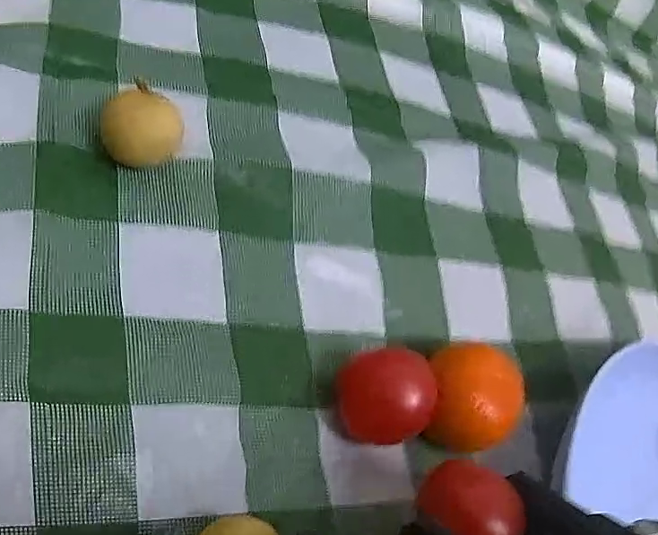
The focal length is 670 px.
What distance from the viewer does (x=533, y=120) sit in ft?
1.156

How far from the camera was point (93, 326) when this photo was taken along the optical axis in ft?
0.582

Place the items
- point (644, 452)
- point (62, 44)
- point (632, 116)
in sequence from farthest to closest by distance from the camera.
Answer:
point (632, 116), point (644, 452), point (62, 44)

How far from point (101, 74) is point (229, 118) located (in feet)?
0.161

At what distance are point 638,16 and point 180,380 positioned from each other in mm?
493

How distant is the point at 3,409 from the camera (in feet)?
0.500

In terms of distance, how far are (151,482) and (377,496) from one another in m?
0.074

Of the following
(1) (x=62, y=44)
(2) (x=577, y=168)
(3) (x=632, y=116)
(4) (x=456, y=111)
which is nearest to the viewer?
(1) (x=62, y=44)

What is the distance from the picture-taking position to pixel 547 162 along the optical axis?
0.330 metres

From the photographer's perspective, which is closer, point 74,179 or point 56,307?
point 56,307

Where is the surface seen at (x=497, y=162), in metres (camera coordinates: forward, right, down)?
(0.305, 0.079, -0.050)

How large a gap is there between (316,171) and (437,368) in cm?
8.5

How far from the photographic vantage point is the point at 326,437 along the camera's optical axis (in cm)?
20.2

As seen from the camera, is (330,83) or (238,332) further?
(330,83)

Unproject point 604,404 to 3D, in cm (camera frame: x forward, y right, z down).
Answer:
(25.5, 11.5, 5.2)

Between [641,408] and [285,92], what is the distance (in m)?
0.206

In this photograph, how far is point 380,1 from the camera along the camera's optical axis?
330mm

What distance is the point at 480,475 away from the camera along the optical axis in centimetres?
17.4

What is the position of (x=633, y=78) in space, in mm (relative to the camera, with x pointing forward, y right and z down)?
(445, 226, -146)

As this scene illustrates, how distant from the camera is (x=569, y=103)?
384 mm

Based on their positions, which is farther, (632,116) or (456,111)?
(632,116)

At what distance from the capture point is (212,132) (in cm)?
23.3

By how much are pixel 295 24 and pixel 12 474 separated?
227 mm
